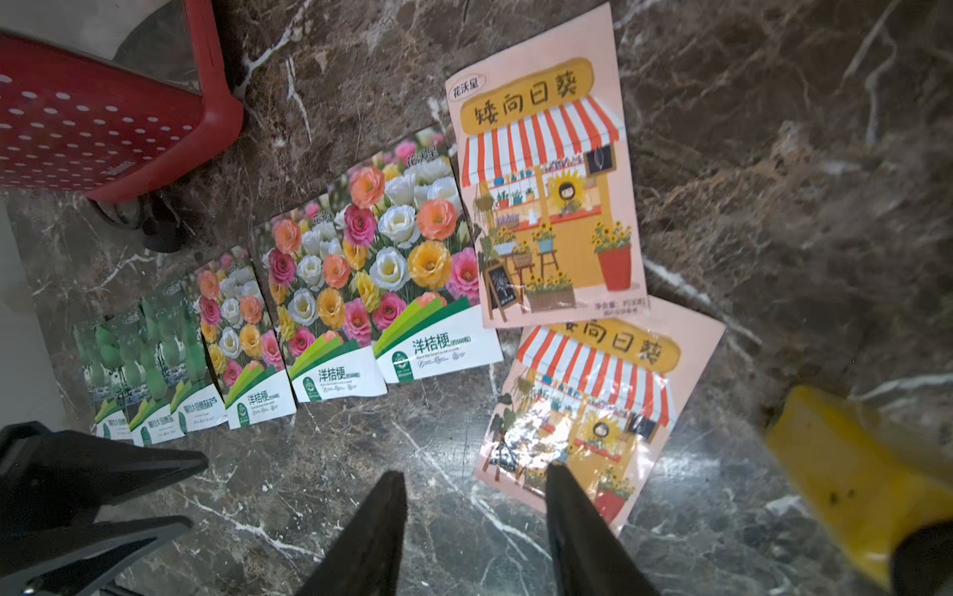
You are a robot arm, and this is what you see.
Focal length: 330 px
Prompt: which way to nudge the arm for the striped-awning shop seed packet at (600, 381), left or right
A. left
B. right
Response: B

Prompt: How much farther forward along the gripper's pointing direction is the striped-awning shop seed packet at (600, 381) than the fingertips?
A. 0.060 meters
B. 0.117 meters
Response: B

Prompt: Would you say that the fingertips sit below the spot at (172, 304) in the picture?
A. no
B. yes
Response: B

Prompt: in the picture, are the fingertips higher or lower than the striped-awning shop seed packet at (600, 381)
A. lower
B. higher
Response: A

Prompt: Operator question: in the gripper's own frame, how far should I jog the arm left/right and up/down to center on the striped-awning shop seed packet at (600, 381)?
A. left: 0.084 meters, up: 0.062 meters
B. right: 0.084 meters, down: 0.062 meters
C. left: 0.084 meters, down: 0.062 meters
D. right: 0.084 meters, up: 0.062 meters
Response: B

